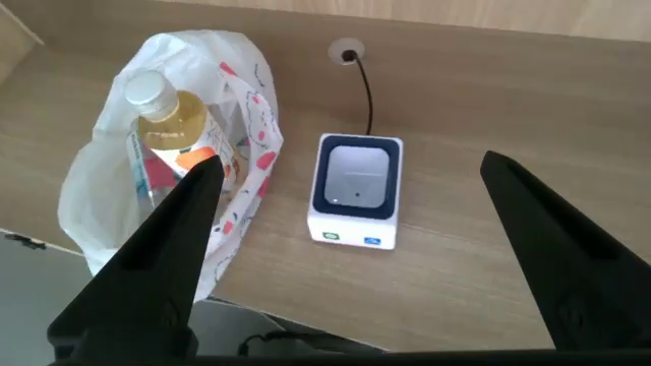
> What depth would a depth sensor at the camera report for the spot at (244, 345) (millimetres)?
999 millimeters
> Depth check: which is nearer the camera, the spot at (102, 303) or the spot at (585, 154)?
the spot at (102, 303)
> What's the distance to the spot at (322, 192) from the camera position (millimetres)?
364 millimeters
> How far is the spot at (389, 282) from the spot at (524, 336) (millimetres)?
143 millimeters
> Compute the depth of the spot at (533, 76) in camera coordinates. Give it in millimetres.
488 millimeters
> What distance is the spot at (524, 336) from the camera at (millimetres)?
334 millimeters
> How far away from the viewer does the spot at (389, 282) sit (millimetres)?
370 millimeters
